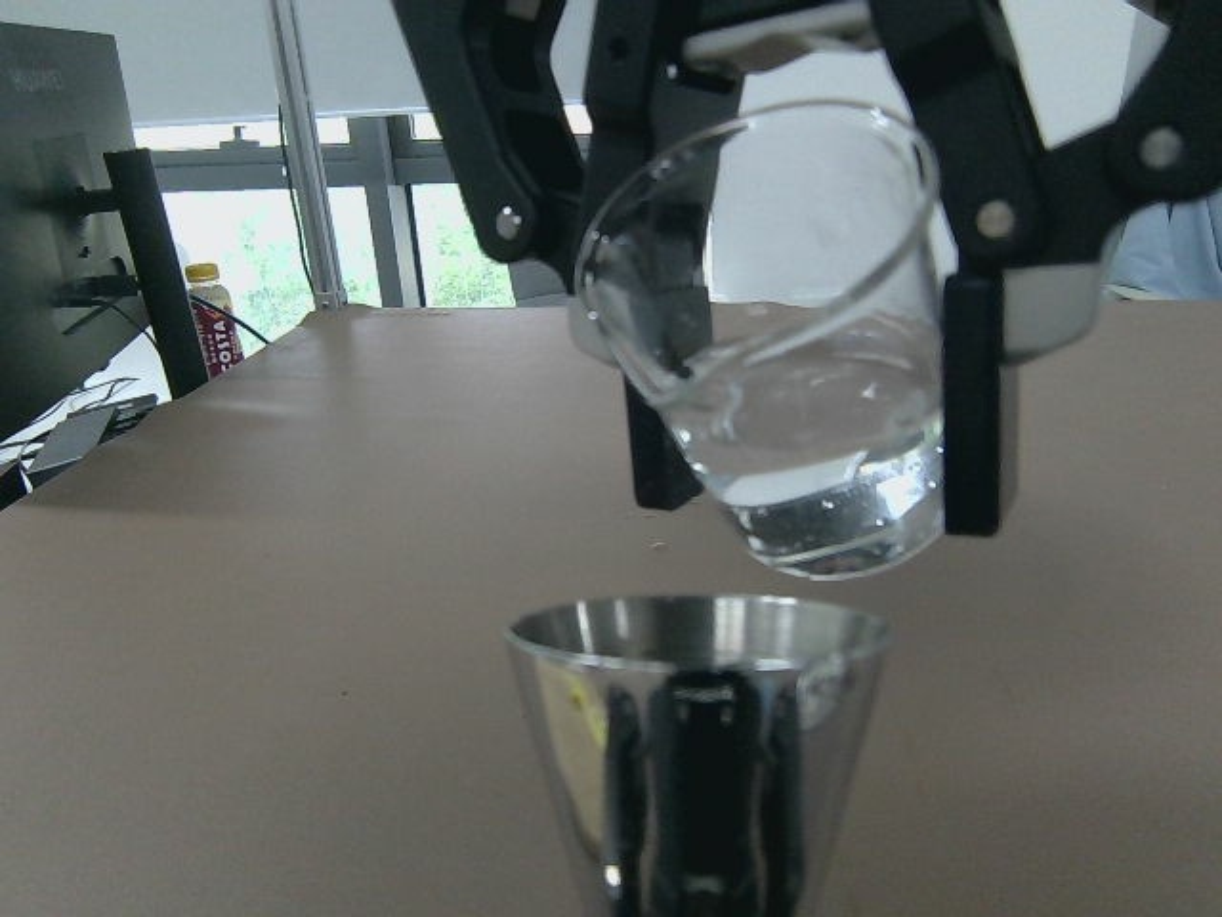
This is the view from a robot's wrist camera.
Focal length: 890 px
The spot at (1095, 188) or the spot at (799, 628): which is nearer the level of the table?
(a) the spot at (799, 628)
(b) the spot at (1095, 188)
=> (a) the spot at (799, 628)
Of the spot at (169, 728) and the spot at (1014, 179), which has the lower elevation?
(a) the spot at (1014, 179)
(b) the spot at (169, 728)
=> (b) the spot at (169, 728)
